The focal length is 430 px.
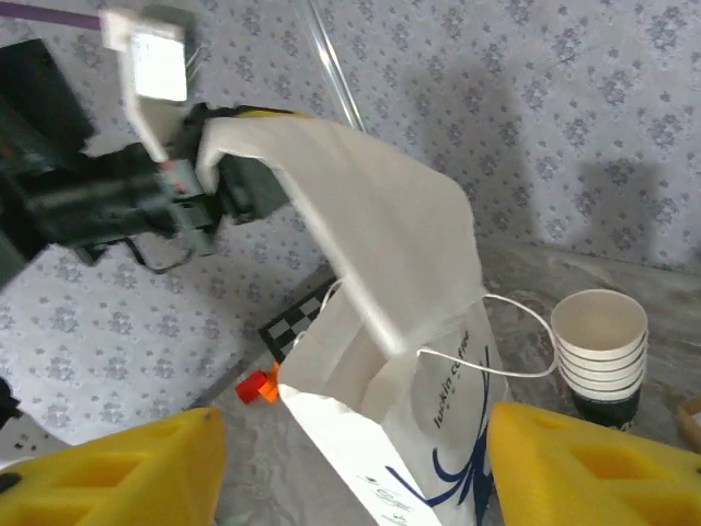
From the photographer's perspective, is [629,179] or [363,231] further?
[629,179]

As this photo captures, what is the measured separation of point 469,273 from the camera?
274mm

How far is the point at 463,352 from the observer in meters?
0.430

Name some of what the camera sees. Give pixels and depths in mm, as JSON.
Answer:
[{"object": "paper bag", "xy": [422, 422], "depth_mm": 351}]

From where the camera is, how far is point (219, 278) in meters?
0.876

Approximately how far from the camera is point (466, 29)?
0.673 meters

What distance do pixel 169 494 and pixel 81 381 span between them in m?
0.833

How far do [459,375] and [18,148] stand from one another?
0.390 metres

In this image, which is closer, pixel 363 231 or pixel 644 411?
pixel 363 231

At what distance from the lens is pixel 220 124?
0.818ft

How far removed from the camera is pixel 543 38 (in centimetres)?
60.2

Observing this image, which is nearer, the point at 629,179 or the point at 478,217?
the point at 629,179

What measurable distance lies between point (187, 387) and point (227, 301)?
19.4 centimetres

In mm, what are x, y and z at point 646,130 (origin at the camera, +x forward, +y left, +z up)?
(583, -406, 183)

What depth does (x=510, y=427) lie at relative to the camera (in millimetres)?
80

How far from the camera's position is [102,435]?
793 mm

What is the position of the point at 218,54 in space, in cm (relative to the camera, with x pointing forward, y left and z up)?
(78.3, 24.6, 38.6)

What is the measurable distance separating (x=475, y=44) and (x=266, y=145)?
0.582 meters
